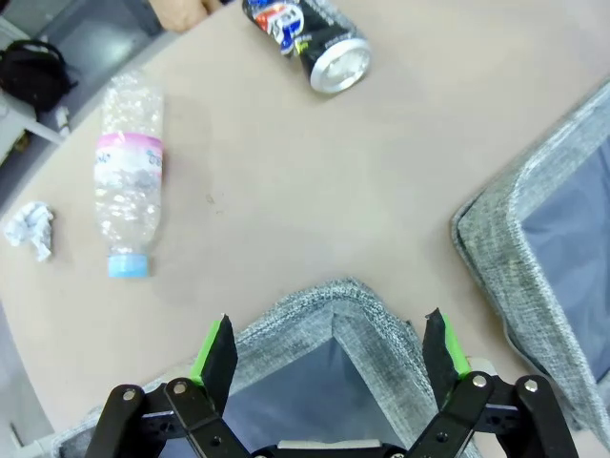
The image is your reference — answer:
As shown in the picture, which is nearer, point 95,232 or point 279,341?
point 279,341

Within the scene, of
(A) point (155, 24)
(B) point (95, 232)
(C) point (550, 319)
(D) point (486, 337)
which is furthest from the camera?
(A) point (155, 24)

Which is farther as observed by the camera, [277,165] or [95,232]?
[95,232]

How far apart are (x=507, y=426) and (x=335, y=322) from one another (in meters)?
0.148

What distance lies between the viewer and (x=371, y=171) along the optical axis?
245 millimetres

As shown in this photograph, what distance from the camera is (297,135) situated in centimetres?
25.7

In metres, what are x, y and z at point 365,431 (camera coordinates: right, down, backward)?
(0.040, 0.142, -0.219)

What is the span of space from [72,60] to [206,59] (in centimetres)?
195.9

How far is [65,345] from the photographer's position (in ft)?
0.905

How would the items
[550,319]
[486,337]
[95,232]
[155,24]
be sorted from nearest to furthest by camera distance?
[550,319]
[486,337]
[95,232]
[155,24]

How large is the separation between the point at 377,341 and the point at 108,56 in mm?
1923

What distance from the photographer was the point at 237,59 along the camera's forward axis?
27.4cm

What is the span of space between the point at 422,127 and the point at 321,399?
212 mm

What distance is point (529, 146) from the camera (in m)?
0.227

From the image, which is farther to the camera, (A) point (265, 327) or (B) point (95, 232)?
(B) point (95, 232)

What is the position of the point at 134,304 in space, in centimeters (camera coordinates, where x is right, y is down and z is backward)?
(-14.9, 6.0, -26.5)

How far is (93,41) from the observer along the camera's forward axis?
1.473 m

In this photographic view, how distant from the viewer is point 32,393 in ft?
0.922

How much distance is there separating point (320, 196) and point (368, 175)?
38mm

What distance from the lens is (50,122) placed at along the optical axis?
145.5cm

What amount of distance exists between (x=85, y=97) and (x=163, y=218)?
1.708 metres

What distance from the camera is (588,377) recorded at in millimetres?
126

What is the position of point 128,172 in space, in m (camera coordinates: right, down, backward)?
(-0.134, -0.046, -0.230)
